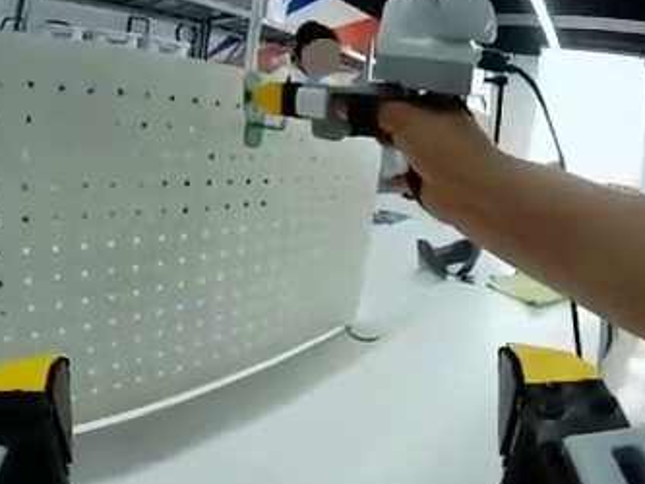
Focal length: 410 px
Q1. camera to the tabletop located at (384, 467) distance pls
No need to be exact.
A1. Estimated at 0.38 meters.

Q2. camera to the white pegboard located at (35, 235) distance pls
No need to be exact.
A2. Estimated at 0.26 meters.

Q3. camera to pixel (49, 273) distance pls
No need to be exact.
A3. Estimated at 0.28 meters.

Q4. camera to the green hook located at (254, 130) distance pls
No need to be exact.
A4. Estimated at 0.41 meters.

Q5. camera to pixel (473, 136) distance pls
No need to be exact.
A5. Estimated at 0.24 meters.

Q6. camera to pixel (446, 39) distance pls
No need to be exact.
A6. Estimated at 0.22 meters.

